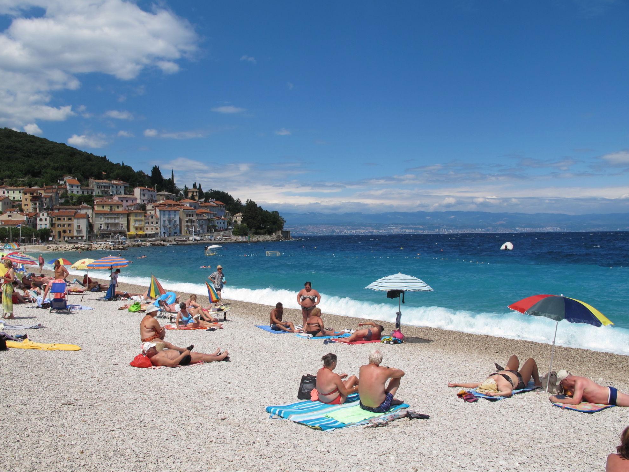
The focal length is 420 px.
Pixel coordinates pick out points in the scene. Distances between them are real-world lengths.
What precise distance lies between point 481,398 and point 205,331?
749cm

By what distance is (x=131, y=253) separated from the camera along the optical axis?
66.1m

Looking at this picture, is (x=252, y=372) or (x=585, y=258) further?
(x=585, y=258)

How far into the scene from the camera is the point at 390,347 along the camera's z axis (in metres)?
10.1

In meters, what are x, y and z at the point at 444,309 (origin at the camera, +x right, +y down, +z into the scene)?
(4.82, 2.75, 15.61)

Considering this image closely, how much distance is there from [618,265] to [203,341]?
3468 cm

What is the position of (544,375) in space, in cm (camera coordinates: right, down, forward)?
(389, 236, 713)

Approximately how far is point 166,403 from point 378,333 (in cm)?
613

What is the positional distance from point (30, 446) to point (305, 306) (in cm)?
782

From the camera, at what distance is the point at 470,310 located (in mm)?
16286

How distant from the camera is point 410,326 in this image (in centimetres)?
1369

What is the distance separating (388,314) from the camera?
52.0 ft

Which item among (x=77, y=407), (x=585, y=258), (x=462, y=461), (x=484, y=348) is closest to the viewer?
(x=462, y=461)

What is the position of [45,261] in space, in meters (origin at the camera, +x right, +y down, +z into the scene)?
(-32.41, 3.11, 50.22)

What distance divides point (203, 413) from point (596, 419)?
5.47 metres

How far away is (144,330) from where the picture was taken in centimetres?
824

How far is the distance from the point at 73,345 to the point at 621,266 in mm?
36732

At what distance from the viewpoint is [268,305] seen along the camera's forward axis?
18096 millimetres

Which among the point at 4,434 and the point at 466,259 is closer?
the point at 4,434

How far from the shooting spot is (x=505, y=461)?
458cm

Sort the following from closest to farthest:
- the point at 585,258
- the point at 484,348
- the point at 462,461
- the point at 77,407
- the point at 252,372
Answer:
the point at 462,461
the point at 77,407
the point at 252,372
the point at 484,348
the point at 585,258

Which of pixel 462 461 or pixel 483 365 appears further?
pixel 483 365

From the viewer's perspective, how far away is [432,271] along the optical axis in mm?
31630
